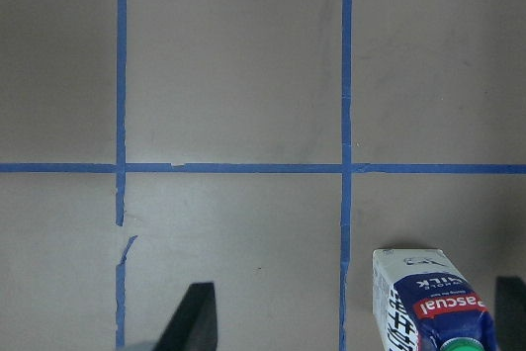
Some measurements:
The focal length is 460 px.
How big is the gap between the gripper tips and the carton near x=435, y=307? That's about 20.5 cm.
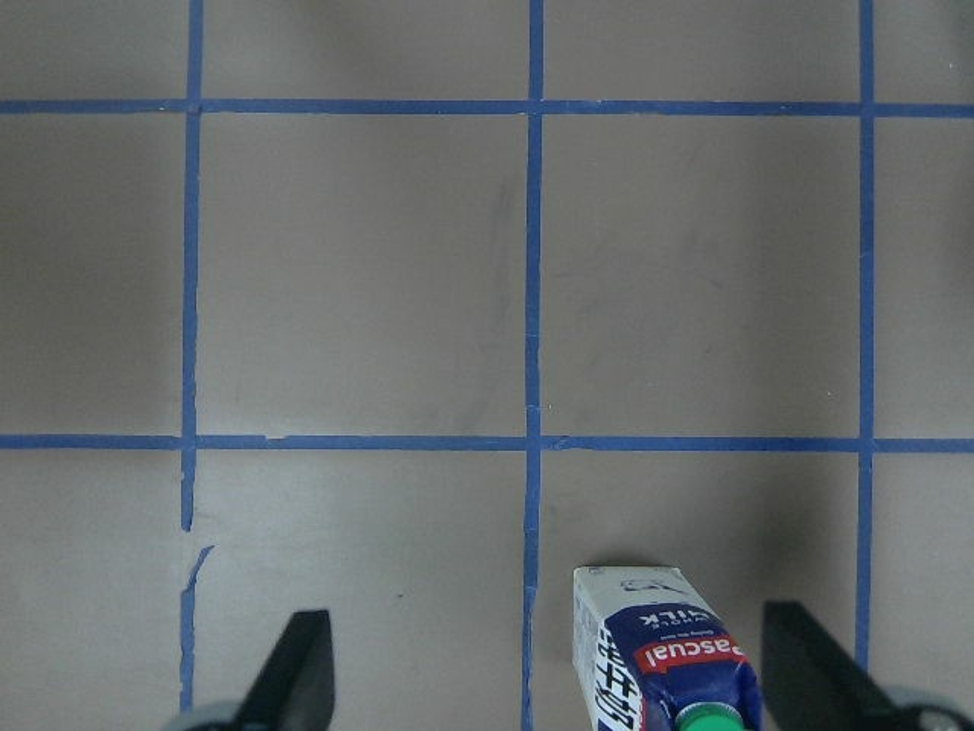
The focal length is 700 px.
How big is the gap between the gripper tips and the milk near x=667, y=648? That's about 21.4 cm.
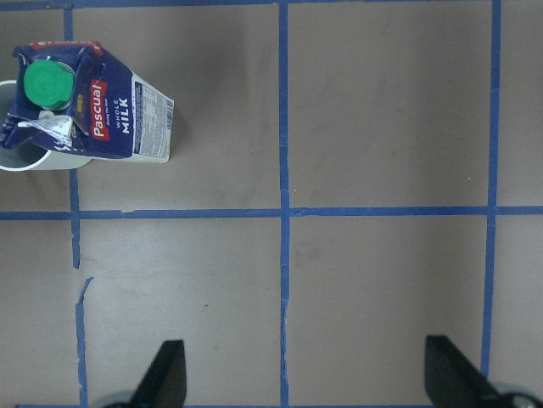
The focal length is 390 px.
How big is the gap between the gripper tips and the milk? That's about 22.3 cm.
